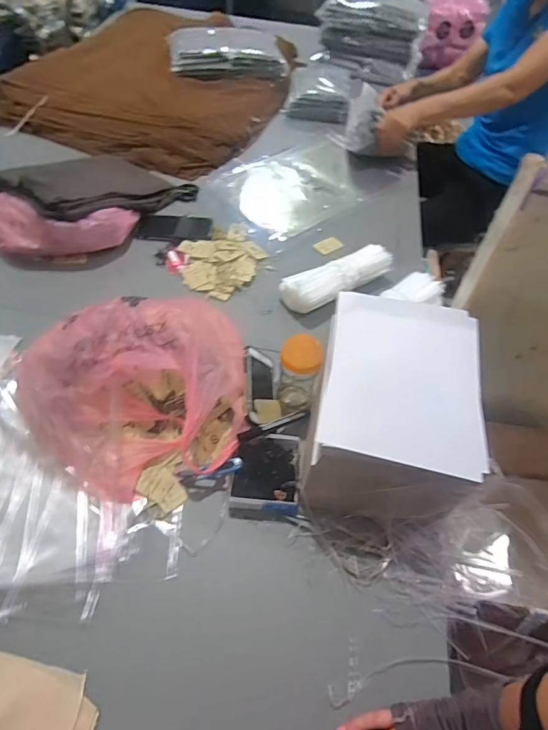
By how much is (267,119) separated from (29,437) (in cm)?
110.5

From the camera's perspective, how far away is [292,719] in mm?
496

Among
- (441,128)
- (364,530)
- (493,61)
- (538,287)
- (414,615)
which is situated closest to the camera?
(414,615)

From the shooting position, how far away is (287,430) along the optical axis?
73.5 cm

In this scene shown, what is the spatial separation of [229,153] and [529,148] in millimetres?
801

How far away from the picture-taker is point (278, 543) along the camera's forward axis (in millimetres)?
604

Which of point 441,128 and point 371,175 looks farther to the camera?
point 441,128

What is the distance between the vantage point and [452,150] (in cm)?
134.1

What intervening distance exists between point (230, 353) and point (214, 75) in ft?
3.529

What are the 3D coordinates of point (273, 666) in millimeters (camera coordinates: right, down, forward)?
(-1, 370, 527)

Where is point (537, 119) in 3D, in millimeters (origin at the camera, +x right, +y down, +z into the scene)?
(678, -628, 1192)

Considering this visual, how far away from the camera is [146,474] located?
0.641 metres

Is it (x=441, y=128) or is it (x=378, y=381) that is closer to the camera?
(x=378, y=381)

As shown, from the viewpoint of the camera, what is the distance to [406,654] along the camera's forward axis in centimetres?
53.1

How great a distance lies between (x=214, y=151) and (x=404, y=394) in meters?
0.866

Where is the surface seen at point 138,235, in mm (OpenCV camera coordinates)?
(-295, -279, 993)

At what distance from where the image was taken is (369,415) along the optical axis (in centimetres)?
57.4

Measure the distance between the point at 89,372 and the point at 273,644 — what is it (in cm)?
44.4

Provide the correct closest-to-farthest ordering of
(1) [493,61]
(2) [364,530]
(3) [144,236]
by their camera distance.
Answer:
(2) [364,530], (3) [144,236], (1) [493,61]

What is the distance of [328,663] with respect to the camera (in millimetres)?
521

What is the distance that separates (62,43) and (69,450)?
156.9 cm

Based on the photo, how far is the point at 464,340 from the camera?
635 millimetres

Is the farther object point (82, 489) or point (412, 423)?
point (82, 489)
